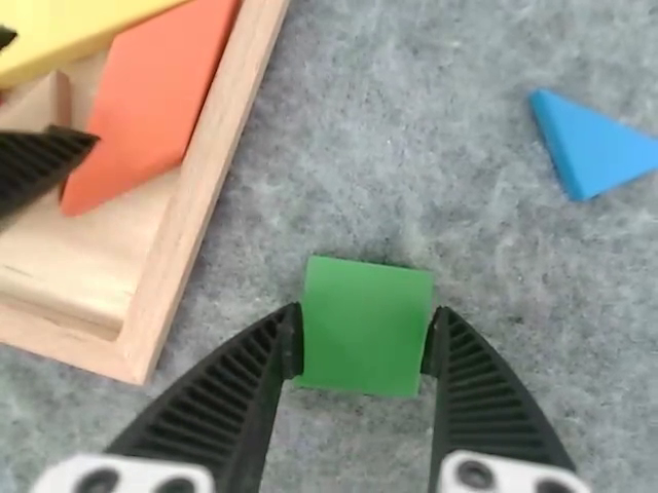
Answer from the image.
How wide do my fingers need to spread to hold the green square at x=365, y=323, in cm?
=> roughly 3.4 cm
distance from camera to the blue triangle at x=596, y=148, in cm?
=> 13.6 cm or so.
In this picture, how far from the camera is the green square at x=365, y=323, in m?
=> About 0.129 m from the camera.
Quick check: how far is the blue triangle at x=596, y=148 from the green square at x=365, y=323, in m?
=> I get 0.084 m.
